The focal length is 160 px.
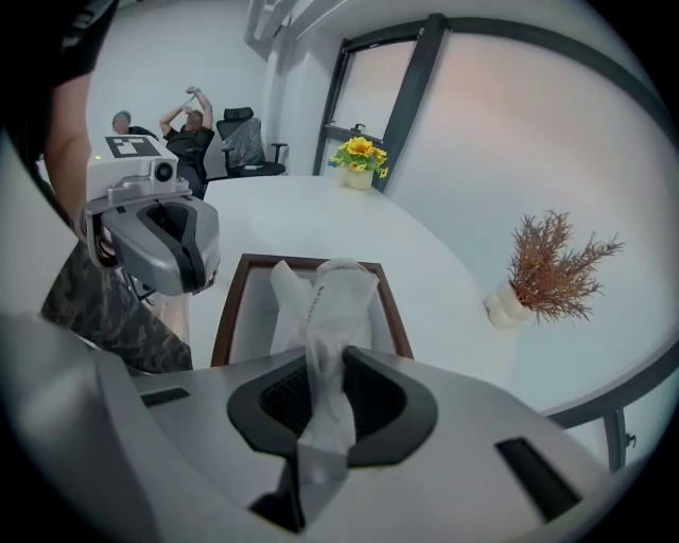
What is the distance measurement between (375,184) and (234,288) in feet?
3.487

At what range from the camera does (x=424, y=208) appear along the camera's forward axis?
79.2cm

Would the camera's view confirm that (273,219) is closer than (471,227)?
Yes

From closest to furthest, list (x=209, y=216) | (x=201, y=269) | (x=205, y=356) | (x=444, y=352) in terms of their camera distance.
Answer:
(x=201, y=269), (x=209, y=216), (x=205, y=356), (x=444, y=352)

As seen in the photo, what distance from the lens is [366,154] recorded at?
461 millimetres

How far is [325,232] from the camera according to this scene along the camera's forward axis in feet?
1.116

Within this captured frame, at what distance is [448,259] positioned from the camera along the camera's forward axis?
0.388m

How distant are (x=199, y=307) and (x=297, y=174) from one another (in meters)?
1.792

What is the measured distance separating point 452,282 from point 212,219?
16.99 inches

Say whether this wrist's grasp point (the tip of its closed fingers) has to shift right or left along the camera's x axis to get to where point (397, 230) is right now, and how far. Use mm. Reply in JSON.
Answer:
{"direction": "right", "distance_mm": 165}

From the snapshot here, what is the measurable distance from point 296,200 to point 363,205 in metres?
0.204

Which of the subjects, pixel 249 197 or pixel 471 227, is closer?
pixel 249 197

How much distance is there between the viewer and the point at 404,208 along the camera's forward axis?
2.978ft

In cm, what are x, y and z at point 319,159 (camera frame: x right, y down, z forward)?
(-20.7, -115.5, 147.5)

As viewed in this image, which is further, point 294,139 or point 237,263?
point 294,139

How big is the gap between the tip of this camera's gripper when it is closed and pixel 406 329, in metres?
0.166

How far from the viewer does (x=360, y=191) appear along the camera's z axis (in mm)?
558

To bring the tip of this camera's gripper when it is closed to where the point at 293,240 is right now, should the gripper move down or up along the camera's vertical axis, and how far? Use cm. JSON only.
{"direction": "up", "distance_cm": 11.1}

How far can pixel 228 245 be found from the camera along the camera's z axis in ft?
0.843

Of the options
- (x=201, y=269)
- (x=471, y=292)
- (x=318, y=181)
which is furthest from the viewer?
(x=318, y=181)

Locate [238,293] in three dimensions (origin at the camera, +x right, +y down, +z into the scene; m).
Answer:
(-0.074, 0.017, 0.104)

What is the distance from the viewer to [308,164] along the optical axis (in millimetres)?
1517

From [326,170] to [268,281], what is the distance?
170.8 cm

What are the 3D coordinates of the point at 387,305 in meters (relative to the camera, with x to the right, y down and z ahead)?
(0.040, 0.030, 0.129)

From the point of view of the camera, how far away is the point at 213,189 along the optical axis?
381 mm

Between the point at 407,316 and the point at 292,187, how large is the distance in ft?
1.589

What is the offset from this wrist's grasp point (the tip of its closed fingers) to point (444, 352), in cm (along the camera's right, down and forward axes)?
(17.0, 7.6, 10.3)
